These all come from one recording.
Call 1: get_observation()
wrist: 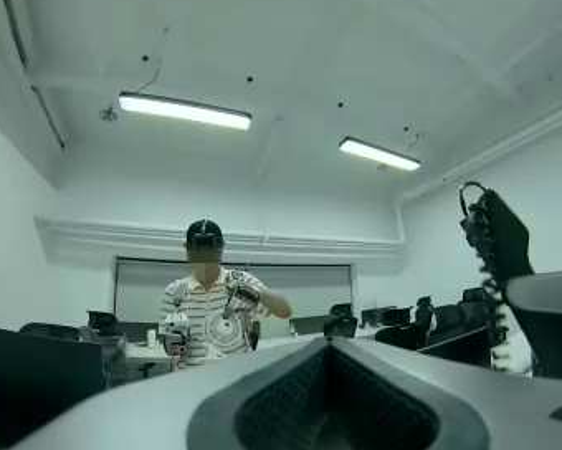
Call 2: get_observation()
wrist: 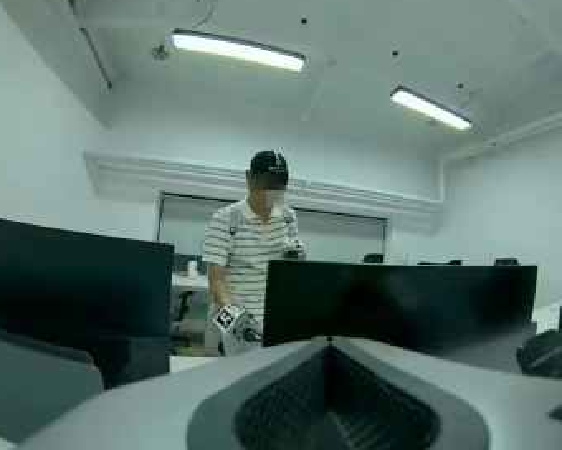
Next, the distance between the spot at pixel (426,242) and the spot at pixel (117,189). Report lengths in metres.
4.99 m.
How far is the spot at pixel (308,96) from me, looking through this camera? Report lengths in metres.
3.20 m.
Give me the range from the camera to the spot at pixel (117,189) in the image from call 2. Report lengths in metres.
3.19 m.
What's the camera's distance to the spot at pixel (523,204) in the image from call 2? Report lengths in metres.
2.37 m.
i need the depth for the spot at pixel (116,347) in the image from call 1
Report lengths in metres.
1.93 m.
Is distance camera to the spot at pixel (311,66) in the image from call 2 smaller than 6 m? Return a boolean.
True
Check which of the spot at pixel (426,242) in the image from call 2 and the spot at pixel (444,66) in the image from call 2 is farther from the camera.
The spot at pixel (426,242) in the image from call 2.
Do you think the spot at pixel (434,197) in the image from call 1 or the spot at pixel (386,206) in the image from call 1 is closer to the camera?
The spot at pixel (434,197) in the image from call 1.
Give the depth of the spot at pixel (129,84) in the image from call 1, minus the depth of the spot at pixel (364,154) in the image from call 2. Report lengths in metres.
-1.21 m.
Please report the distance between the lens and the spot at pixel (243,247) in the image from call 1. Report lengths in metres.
3.32 m.
